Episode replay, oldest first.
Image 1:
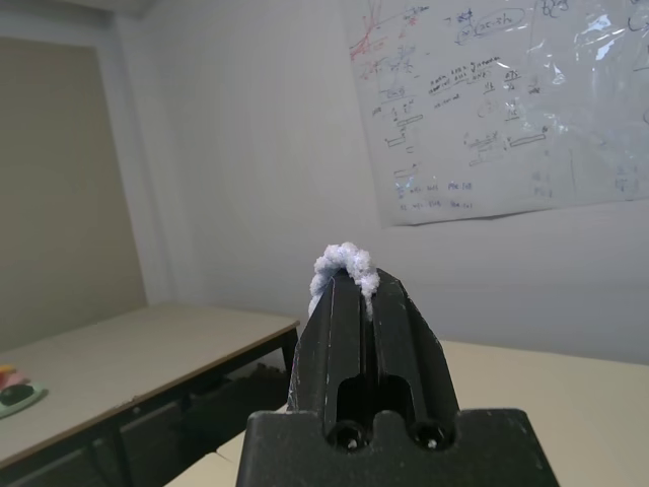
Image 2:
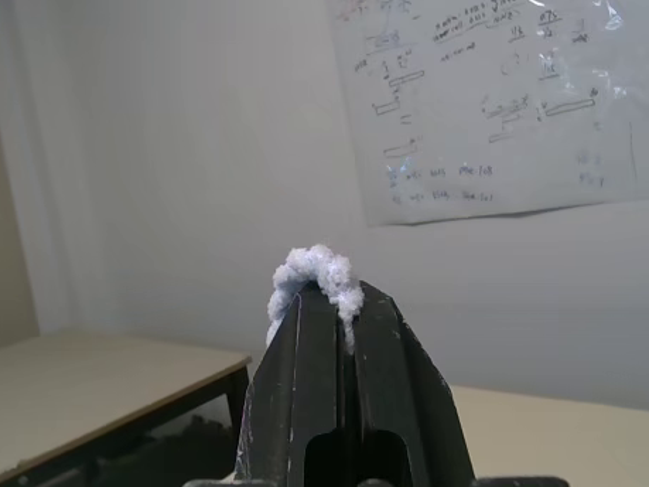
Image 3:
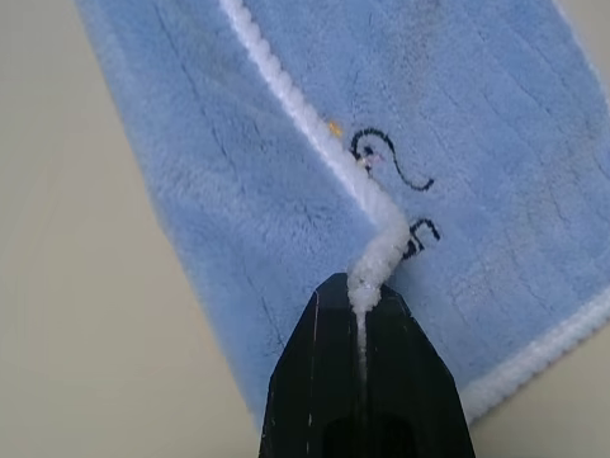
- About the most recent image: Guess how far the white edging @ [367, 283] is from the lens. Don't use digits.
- eleven centimetres
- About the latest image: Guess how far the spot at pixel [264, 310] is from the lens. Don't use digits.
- thirteen centimetres
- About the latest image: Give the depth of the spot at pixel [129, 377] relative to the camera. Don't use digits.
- thirteen centimetres
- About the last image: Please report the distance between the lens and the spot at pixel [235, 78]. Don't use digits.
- fifteen centimetres
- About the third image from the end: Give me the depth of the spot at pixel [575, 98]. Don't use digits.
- eighty-five centimetres
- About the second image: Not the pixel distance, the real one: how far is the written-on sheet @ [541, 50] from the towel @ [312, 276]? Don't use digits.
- ninety-nine centimetres
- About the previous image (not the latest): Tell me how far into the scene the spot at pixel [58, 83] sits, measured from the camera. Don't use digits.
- one hundred ninety-seven centimetres
